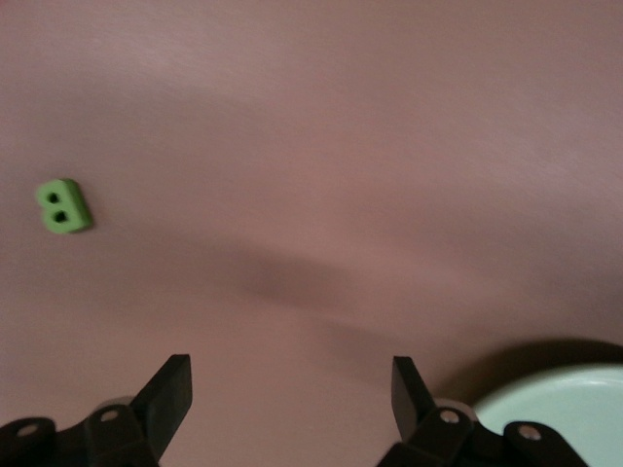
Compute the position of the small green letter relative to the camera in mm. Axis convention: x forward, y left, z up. 225, 150, 16
